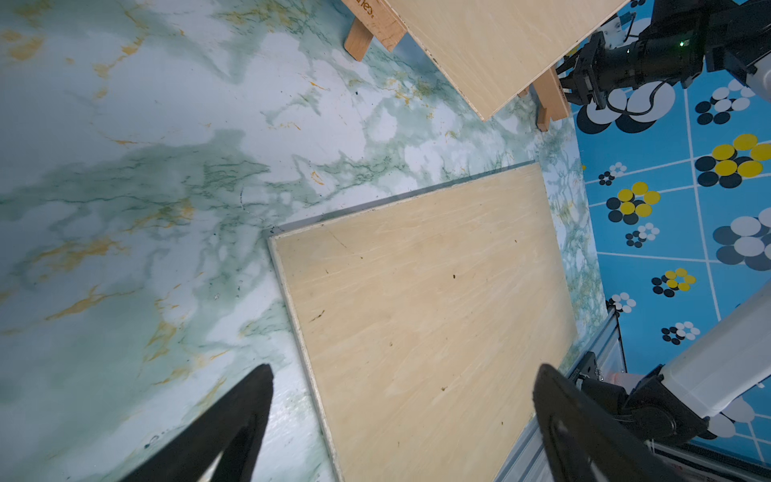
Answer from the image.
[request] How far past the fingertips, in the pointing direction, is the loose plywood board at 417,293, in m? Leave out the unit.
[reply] 0.141
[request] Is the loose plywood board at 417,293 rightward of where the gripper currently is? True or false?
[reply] true
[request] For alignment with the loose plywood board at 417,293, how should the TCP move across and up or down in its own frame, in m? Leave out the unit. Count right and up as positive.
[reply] [0.019, -0.081]
